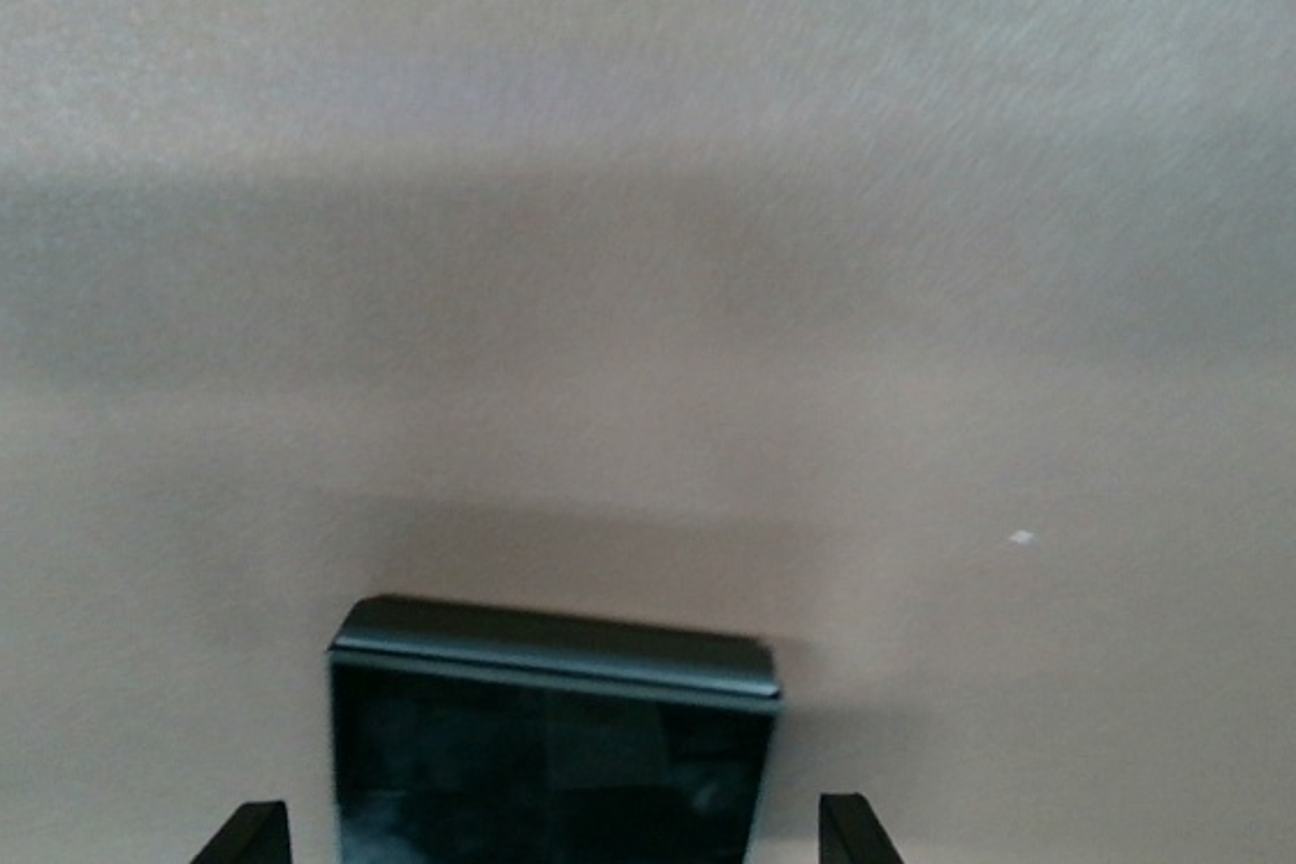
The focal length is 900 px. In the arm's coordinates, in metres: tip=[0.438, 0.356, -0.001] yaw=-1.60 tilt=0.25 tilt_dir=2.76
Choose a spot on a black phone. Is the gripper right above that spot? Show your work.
Black phone: at (552, 728)
Spot straight below the gripper: (556, 814)
Gap right in the picture ≈ 0.002 m
Gap up in the picture ≈ 0.026 m
Picture right, in the arm's axes = (cos(yaw), sin(yaw)) = (cos(-1.60), sin(-1.60)) = (-0.029, -1.000)
Picture up, in the arm's axes = (-sin(yaw), cos(yaw)) = (1.000, -0.029)
Move = gap right · picture right + gap up · picture up = 0.002 · (-0.029, -1.000) + 0.026 · (1.000, -0.029) = (0.026, -0.003) m
Target = tip + move = (0.438, 0.356) + (0.026, -0.003) = (0.464, 0.353) m
Length of the move = √(0.026² + (-0.003)²) = 0.026 m
Lined up (within 0.02 m)? 0.026 ≥ 0.02, so no
